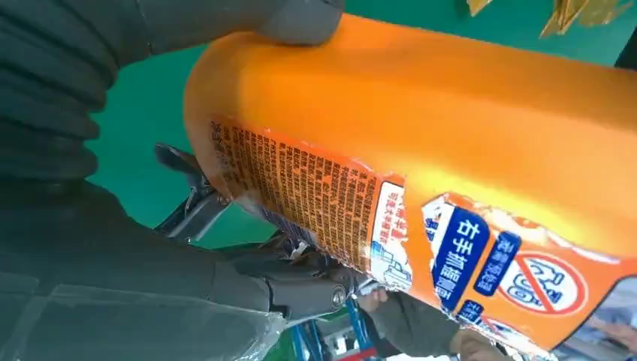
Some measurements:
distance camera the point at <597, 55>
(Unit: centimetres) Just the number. 43.5
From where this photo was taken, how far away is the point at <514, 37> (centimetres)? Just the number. 38.7
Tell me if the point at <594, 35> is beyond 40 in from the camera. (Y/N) N.
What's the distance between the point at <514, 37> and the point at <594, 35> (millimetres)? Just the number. 117
